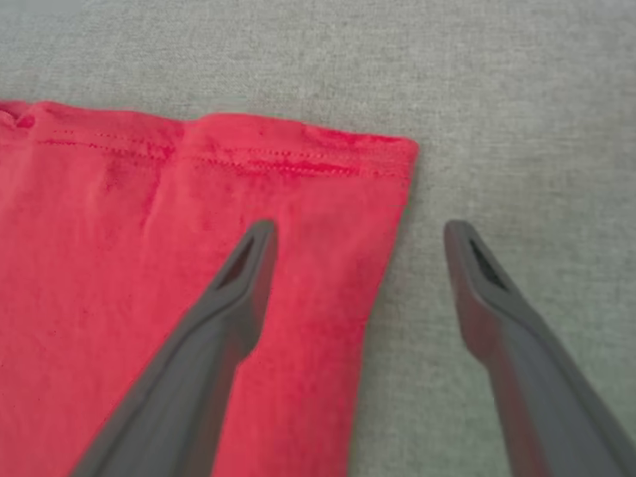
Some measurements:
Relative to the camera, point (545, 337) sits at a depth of 7.4 centimeters.
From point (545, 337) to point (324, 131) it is 11.6 centimeters.
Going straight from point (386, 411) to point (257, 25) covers 17.2 centimeters.
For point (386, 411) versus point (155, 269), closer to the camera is point (386, 411).
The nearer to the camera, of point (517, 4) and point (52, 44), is point (517, 4).
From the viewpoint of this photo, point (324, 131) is 16.4 centimeters away.
